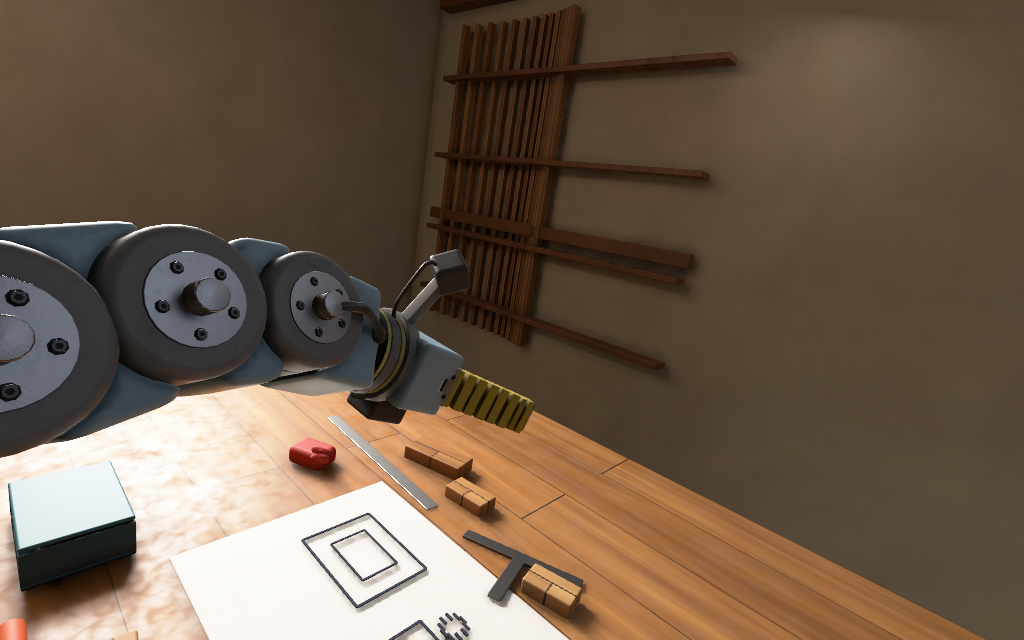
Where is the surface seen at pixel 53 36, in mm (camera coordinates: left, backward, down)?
(1612, -1708, -997)

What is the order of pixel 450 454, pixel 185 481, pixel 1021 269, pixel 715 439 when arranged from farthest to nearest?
pixel 715 439, pixel 1021 269, pixel 450 454, pixel 185 481

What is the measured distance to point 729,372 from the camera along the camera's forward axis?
1843 millimetres

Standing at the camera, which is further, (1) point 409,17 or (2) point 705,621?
(1) point 409,17

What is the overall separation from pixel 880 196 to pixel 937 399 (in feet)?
2.083

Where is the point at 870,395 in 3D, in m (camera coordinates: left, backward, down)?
(-1.148, -1.555, 0.242)

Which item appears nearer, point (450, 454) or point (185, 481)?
point (185, 481)

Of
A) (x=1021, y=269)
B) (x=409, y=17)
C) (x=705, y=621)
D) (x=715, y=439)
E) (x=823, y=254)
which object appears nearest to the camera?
(x=705, y=621)

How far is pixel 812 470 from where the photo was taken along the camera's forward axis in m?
1.678

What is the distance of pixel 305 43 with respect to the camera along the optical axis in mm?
2303

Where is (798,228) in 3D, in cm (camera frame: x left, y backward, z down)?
(-97.9, -166.0, -31.3)

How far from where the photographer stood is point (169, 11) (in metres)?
1.916

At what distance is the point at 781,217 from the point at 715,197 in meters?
0.247

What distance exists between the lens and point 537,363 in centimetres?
247.5

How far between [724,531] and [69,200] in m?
2.430

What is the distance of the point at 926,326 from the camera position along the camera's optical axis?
1.453 metres

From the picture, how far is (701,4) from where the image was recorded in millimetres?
1825

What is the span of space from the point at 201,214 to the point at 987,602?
314.7 cm

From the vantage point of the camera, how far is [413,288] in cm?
313.0

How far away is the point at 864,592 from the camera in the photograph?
73.3 centimetres

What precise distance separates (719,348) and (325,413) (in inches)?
57.41

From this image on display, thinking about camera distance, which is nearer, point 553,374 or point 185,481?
point 185,481

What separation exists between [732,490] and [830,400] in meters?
0.502
